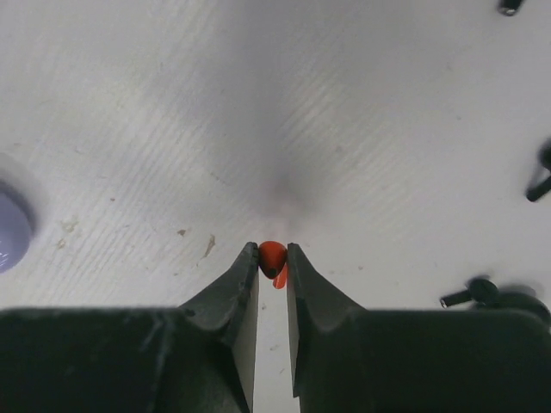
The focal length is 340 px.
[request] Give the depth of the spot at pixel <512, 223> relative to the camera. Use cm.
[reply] 18.4 centimetres
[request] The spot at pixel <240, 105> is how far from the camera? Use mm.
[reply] 135 millimetres
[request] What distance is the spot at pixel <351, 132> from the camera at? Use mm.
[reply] 146 millimetres
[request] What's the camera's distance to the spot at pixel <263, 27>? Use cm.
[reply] 12.0 centimetres
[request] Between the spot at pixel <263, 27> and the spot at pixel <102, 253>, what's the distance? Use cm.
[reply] 13.2 centimetres
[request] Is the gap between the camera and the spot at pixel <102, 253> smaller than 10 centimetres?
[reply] no
